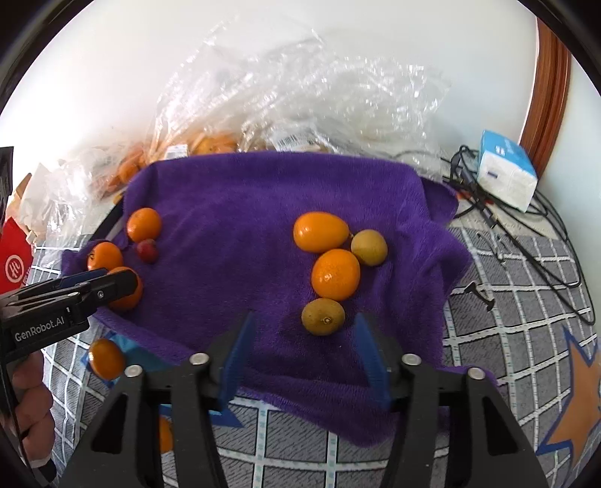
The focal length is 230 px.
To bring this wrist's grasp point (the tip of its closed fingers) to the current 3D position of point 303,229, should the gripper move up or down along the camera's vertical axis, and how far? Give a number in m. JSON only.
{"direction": "up", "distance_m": 0.055}

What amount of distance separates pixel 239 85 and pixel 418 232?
0.306m

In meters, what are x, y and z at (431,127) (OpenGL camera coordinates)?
(0.172, 0.175, -0.246)

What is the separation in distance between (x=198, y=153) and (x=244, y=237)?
16.5 centimetres

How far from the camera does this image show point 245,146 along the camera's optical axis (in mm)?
256

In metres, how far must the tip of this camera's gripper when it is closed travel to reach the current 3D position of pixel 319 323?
0.008

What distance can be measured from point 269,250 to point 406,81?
236mm

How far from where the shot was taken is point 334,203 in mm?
216

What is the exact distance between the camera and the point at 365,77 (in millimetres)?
206

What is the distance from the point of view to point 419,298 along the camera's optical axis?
0.126 metres

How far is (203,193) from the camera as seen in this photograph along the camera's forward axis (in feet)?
0.801

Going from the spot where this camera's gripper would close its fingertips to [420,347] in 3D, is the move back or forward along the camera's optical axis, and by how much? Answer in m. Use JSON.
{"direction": "back", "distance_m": 0.022}

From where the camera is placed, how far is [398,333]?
13.1 centimetres

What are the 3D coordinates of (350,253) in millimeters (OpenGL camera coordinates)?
(30, 1, -150)

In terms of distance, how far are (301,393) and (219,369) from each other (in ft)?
0.148

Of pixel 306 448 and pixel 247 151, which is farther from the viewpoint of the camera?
pixel 247 151

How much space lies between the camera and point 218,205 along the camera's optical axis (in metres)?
0.228

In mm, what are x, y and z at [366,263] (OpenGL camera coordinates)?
(43, -6, -161)

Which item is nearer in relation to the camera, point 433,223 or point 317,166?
point 433,223

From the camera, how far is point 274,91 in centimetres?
26.2

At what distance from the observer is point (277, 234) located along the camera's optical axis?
0.641 feet

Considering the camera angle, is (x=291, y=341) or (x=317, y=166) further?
(x=317, y=166)

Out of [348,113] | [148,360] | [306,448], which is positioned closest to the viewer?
[306,448]

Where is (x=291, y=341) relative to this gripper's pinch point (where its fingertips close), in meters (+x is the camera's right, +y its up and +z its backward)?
(-0.010, -0.018, -0.010)

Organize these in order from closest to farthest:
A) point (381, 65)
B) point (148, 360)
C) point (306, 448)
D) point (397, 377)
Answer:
point (397, 377)
point (306, 448)
point (148, 360)
point (381, 65)

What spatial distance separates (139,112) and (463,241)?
557mm

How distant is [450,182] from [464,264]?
0.566ft
